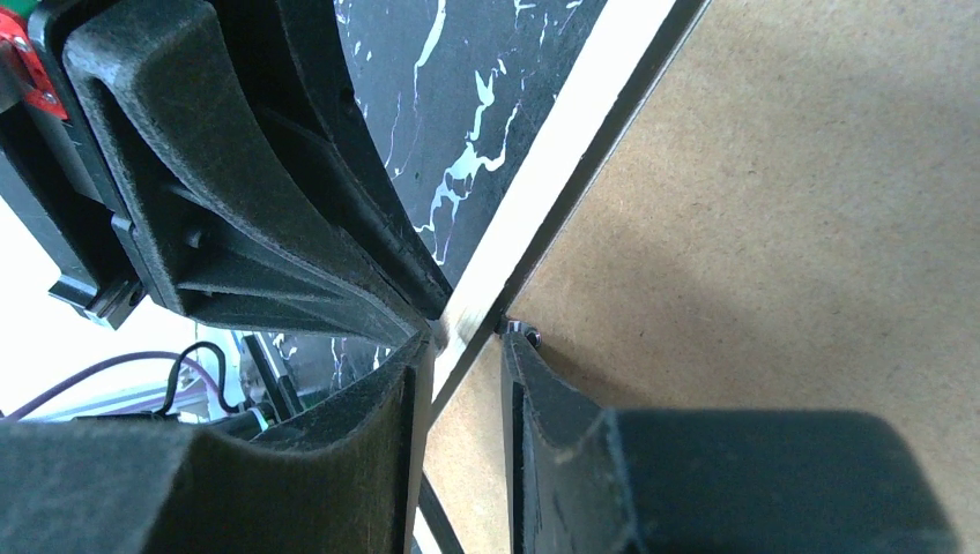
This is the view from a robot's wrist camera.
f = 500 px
The white strip at <525, 199> sits on which side of the fingers, left or right?
Right.

How far forward, along the gripper's axis, is the white strip at <525, 199> from the tips of the jaws? Use millimetres.
Around 18mm.

